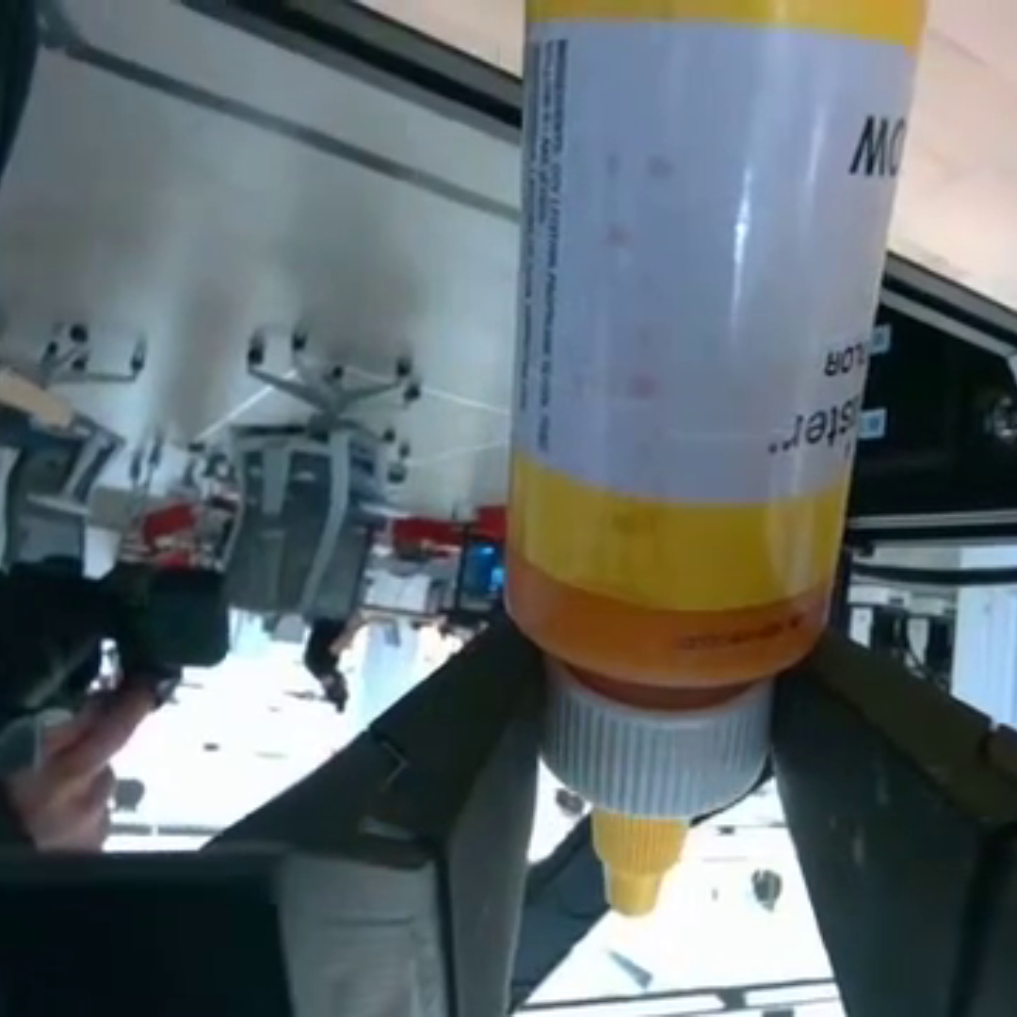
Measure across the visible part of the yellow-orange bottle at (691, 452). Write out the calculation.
Actual size: about 3.1 cm
Opposite edges: (514, 446), (847, 458)
Size in pixels = sqrt((847 - 514)^2 + (458 - 446)^2) = 333 px
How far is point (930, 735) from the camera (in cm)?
7.6
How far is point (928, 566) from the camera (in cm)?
46.6
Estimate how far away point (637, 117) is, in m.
0.07
